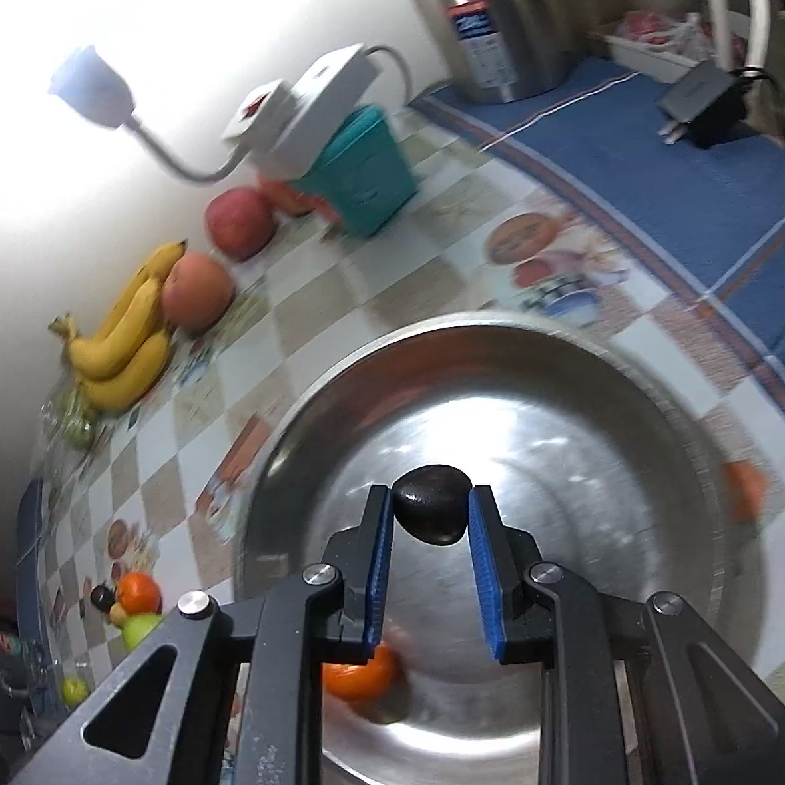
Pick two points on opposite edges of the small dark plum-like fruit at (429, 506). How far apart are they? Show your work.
Physical size ≈ 2.5 cm
Opposite edges: (426, 542), (434, 465)
Apparent size = √((434 − 426)² + (542 − 465)²) = 77 px
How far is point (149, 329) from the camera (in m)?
0.345
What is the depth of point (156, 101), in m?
0.276
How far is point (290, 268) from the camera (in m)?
0.333
